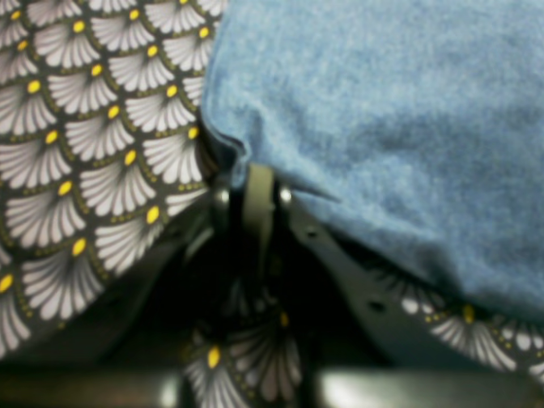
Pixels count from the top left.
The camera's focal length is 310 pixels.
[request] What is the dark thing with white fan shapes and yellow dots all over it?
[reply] A patterned cloth
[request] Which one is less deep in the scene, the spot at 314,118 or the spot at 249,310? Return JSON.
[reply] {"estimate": "spot at 249,310"}
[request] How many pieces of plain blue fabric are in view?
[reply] There is one piece of plain blue fabric.
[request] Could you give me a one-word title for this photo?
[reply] Fabric
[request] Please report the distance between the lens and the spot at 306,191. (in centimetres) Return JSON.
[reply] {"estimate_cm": 12.1}
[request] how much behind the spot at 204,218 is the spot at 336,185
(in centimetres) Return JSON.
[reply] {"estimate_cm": 3.7}
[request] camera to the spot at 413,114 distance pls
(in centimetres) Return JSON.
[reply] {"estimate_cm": 14.0}
